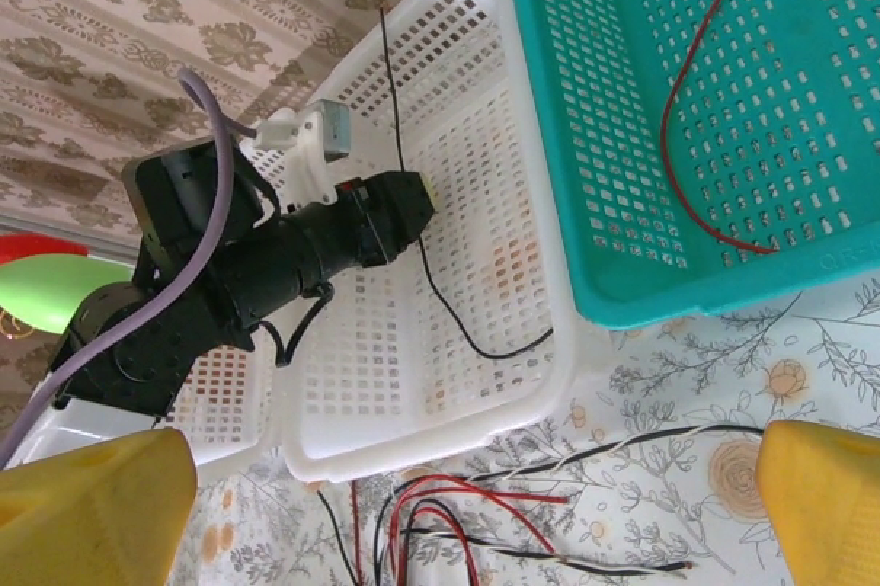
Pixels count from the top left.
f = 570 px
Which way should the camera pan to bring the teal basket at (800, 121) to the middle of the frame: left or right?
Right.
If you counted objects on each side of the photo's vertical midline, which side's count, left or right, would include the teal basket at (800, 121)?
Right.
